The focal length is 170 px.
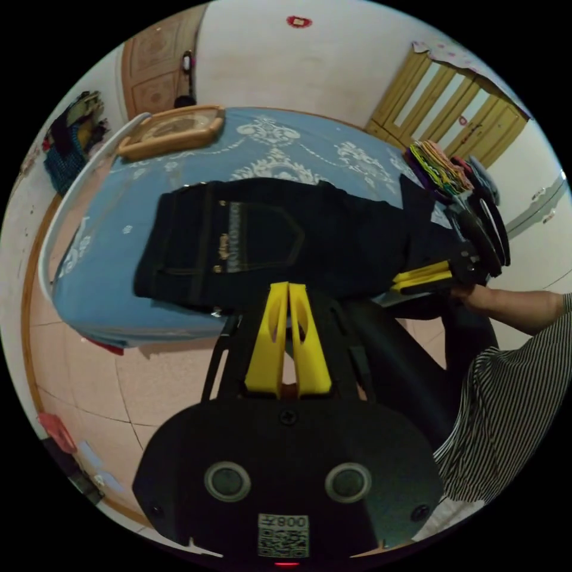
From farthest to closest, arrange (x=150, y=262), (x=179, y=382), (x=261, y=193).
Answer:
(x=179, y=382)
(x=261, y=193)
(x=150, y=262)

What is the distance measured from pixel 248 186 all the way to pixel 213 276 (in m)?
0.247

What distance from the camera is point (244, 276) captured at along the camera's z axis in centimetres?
31.6

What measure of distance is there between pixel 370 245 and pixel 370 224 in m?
0.077

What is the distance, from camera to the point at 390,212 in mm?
482

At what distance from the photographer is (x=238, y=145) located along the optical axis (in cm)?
49.0

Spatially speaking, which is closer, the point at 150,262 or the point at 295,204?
the point at 150,262

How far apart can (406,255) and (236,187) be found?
0.540m

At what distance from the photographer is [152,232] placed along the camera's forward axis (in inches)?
10.99

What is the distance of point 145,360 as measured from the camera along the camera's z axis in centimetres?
75.9

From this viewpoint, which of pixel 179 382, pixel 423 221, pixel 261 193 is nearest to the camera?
pixel 261 193

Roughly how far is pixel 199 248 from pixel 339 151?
79.5cm

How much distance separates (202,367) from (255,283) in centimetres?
82.5

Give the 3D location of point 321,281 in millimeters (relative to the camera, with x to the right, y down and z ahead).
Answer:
(74, -23, 364)

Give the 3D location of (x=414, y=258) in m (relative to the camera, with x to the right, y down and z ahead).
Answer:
(0.421, -0.109, 0.460)

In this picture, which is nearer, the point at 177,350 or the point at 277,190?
the point at 277,190

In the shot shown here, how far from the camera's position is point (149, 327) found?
30.4cm

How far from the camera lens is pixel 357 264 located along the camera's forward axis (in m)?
0.401

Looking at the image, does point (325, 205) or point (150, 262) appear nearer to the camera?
point (150, 262)

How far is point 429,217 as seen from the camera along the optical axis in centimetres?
60.8

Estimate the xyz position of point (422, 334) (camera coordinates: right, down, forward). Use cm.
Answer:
(122.6, 38.8, 120.6)

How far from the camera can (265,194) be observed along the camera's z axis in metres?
0.382

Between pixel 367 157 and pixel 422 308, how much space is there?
2.819 ft
